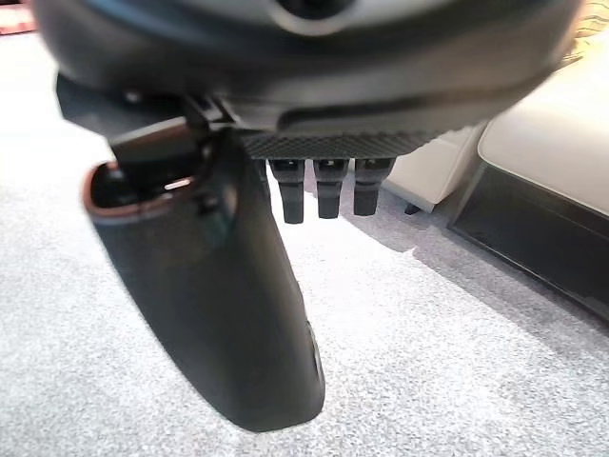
depth of pixel (379, 146)
(Unit: centimeters)
Answer:
~7.3 cm
depth of pixel (196, 242)
(Unit: centimeters)
Answer:
~5.4 cm
depth of pixel (422, 289)
(Unit: centimeters)
Answer:
~55.6 cm
depth of pixel (281, 402)
(Unit: centimeters)
Answer:
~8.2 cm
depth of pixel (457, 81)
(Unit: centimeters)
Answer:
~4.9 cm
depth of pixel (514, 264)
(Unit: centimeters)
Answer:
~61.6 cm
